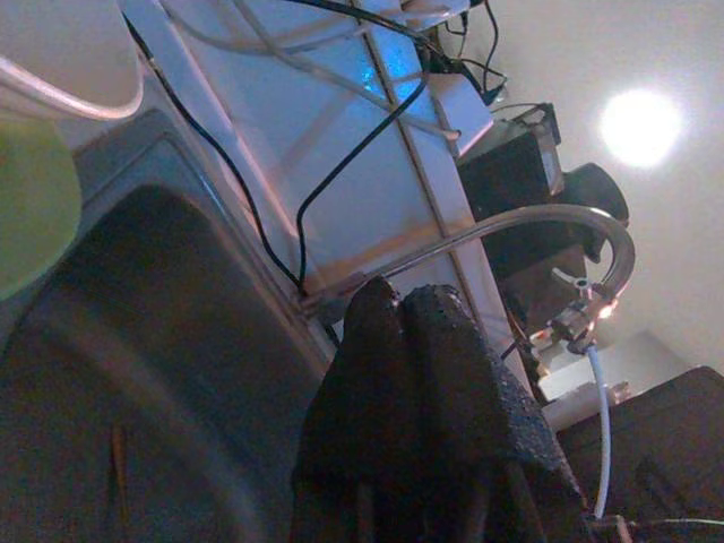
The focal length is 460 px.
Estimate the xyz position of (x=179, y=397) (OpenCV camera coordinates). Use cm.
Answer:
(-20.3, 13.5, 48.9)

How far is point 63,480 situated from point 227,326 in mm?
187

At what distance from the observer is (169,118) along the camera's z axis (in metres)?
0.40

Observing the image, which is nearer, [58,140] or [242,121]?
[58,140]

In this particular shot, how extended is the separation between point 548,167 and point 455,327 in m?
0.63

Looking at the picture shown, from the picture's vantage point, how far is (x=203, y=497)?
1.680ft

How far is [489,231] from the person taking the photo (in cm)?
52.9

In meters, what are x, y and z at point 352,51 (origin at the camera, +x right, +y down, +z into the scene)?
(-0.015, -0.221, 0.450)

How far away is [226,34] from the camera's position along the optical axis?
16.95 inches

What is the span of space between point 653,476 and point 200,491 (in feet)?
1.74

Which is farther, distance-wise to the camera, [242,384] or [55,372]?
[242,384]

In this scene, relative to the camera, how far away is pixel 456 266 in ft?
1.98

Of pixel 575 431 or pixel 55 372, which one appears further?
pixel 575 431

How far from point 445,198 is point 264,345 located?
0.885 feet

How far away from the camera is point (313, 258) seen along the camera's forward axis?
0.57 metres

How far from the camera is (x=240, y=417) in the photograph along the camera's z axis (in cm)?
53.1

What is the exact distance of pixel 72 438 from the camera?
0.38 metres

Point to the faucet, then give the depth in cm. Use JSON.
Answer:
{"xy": [533, 213], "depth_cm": 51.0}
